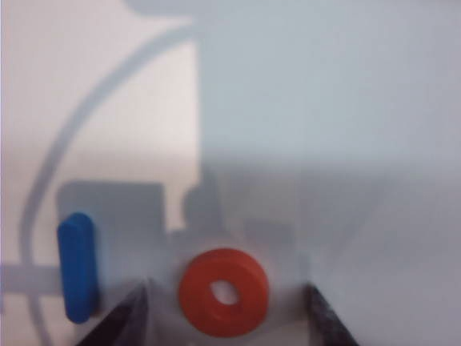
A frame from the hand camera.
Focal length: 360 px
In this image, the light blue bar seen at column 78, row 266 sits on the gripper's left.
Along the tool axis, the light blue bar seen at column 78, row 266 sits beyond the tool tip by 6 millimetres.
Viewed through the wrist-mounted camera, the light blue bar seen at column 78, row 266 is displaced vertically from the gripper's boresight by 3 millimetres up.
